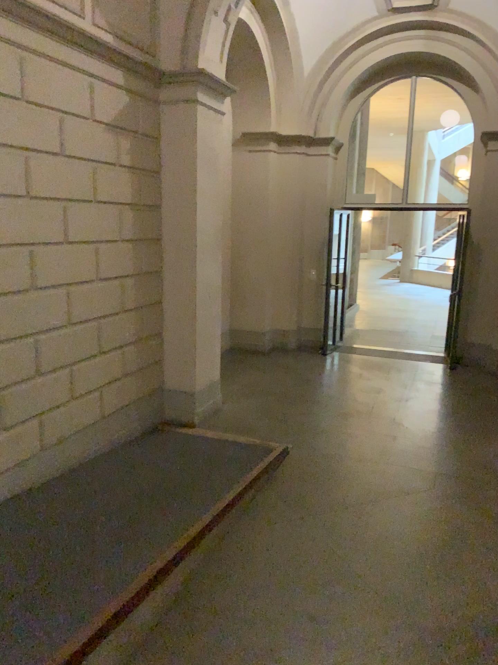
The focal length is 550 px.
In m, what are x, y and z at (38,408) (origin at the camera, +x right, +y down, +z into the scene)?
(-1.39, 0.51, 3.63)

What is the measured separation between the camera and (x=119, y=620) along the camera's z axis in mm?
2309

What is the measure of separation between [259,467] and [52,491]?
4.77 ft

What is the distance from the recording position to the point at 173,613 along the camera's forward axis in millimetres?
2717

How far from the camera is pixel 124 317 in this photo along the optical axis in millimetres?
4520

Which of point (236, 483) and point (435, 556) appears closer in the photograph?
point (435, 556)

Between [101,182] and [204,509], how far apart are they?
7.93ft

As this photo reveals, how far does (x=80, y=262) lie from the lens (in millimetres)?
3887

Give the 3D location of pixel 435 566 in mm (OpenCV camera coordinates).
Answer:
(1064, 1348, 3162)

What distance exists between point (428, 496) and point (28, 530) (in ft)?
8.75

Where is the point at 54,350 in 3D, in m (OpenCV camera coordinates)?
(-1.32, 0.14, 3.72)

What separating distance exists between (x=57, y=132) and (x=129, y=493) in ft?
7.80

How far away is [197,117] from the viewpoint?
478 cm

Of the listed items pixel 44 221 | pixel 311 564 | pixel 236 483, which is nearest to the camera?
pixel 311 564

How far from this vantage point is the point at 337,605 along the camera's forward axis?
2.81 meters

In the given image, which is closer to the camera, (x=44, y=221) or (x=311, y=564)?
(x=311, y=564)

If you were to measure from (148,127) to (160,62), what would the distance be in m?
0.51

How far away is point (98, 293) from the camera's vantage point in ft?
13.6

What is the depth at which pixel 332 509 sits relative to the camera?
3.76 m

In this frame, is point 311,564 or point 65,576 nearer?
point 65,576

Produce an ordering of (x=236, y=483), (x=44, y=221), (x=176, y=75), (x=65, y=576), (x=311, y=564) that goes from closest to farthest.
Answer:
1. (x=65, y=576)
2. (x=311, y=564)
3. (x=44, y=221)
4. (x=236, y=483)
5. (x=176, y=75)

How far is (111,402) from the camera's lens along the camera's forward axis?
4.44 meters

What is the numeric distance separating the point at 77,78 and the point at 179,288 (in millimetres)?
1870
